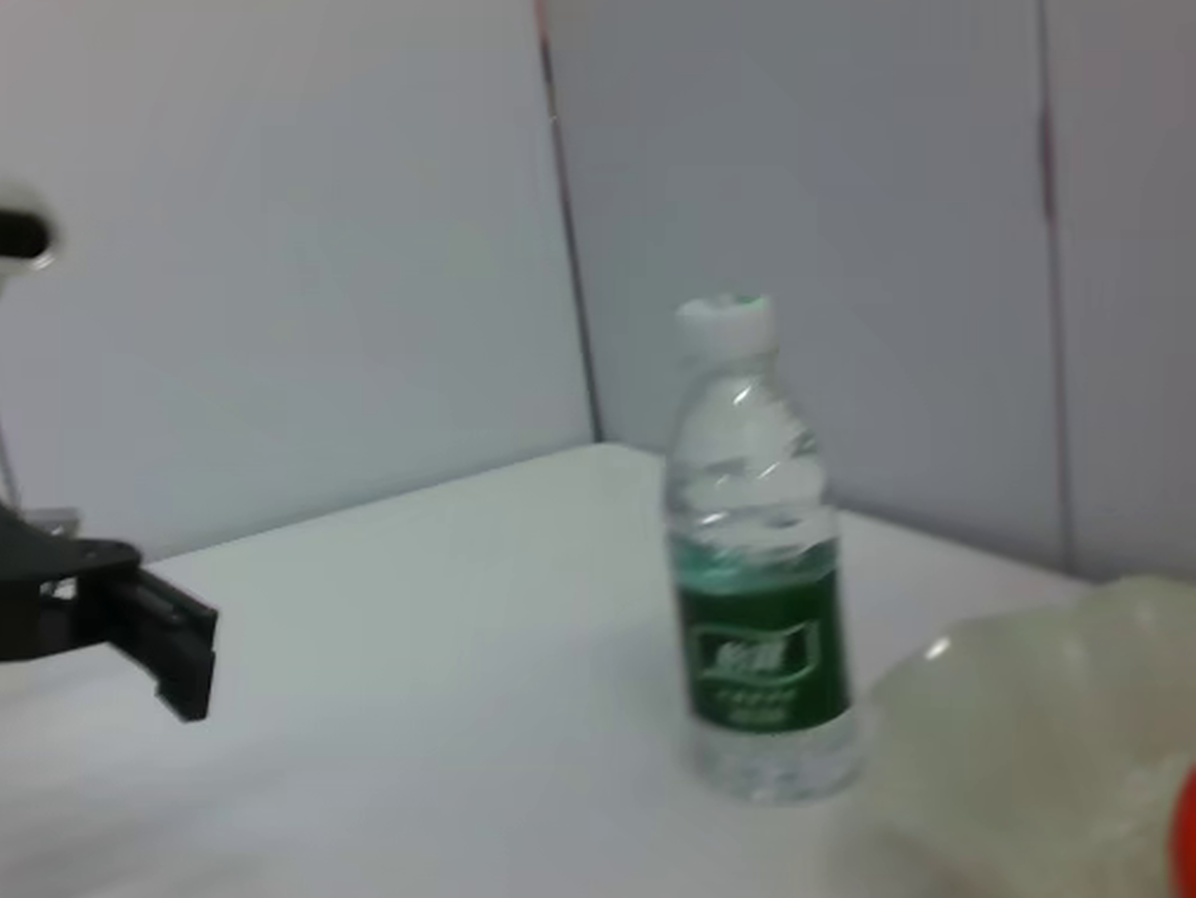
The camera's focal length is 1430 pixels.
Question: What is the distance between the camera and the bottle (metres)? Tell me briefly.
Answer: Looks like 0.481 m.

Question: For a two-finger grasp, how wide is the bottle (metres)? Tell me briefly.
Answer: Somewhere near 0.057 m.

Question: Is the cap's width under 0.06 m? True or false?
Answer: true

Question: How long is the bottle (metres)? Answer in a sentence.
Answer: It comes to about 0.179 m.

